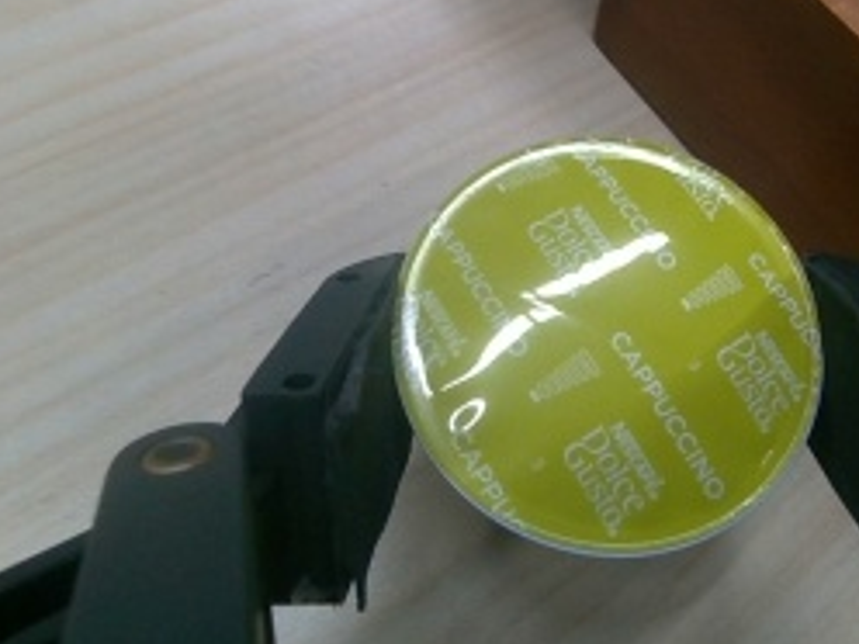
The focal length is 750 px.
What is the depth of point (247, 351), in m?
0.130
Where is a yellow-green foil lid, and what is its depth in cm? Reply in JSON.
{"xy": [611, 368], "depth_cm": 8.2}
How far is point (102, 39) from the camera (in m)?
0.153
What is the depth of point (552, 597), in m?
0.118
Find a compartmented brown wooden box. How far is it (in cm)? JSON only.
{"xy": [853, 129], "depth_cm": 11.6}
